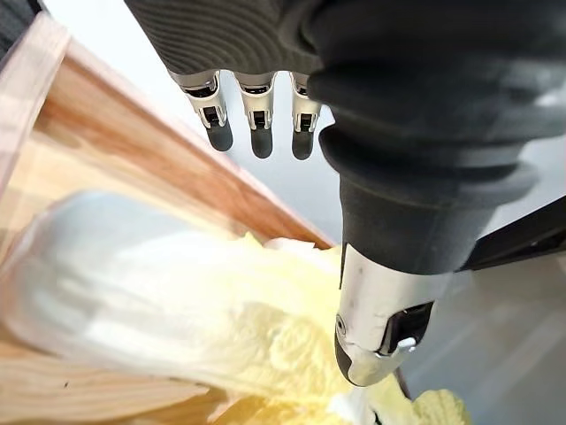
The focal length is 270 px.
Report the depth value at pixel column 406, row 315. Report lengths in millimetres. Just the number. 89
In three-dimensional space, how far apart are pixel column 217, row 73 and pixel column 355, row 127 (millimetres)? Just the number. 96
How far from the camera would you say pixel column 355, row 127 is (millimetres)? Just the number. 61
Which of pixel column 80, row 273 and pixel column 355, row 376 is at the front, depth-wise? pixel column 355, row 376
What's the depth to pixel column 132, row 228 (millimetres)? Just the number. 140
Find the depth of pixel column 217, row 73. Report lengths in millimetres. Just the number. 127
Determine whether pixel column 81, row 404 is positioned at a distance of less than 76mm from the camera. (yes/no) No.
